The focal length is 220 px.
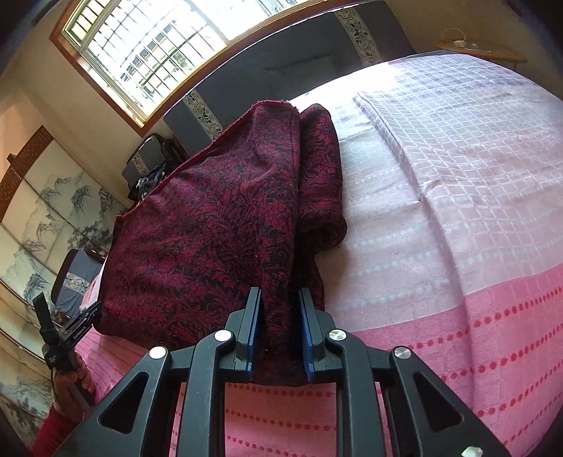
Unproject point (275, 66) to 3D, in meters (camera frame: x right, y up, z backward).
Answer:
(-0.027, 0.893, -0.872)

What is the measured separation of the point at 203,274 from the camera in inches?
6.26

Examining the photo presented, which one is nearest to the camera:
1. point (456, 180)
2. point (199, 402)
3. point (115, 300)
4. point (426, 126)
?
point (199, 402)

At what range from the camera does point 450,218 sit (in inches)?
3.91

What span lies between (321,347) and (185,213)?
0.644ft

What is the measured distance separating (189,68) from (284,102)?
65.59 inches

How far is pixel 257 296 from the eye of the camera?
0.355ft

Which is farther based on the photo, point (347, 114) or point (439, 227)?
point (347, 114)

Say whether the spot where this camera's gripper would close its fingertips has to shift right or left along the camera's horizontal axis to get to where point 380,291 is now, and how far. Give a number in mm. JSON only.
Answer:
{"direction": "right", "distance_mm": 56}

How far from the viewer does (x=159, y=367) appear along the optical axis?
55mm

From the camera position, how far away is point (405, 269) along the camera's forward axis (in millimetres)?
111

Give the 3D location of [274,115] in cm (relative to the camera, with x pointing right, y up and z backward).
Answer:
(-0.6, 12.5, -19.6)

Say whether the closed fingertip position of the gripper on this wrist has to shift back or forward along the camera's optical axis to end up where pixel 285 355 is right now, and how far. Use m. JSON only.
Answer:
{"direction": "back", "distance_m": 0.034}

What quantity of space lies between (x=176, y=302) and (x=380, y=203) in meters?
0.17

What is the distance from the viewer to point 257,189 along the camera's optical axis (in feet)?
0.50

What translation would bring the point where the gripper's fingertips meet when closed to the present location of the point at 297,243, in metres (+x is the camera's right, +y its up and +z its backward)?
(0.011, 0.033, -0.016)

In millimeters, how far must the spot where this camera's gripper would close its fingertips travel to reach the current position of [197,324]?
65

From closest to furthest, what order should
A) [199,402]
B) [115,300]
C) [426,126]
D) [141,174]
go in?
1. [199,402]
2. [426,126]
3. [115,300]
4. [141,174]

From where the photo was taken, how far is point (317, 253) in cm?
15.2

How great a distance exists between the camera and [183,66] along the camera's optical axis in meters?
1.16

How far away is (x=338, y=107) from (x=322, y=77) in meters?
0.81

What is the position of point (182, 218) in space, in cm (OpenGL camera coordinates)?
(-10.6, 2.0, -21.5)

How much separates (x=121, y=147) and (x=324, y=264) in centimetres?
207.3

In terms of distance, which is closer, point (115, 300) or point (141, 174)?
point (115, 300)

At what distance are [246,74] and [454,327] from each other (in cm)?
129.6

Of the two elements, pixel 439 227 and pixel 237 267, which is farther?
pixel 237 267

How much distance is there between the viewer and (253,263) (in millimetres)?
143
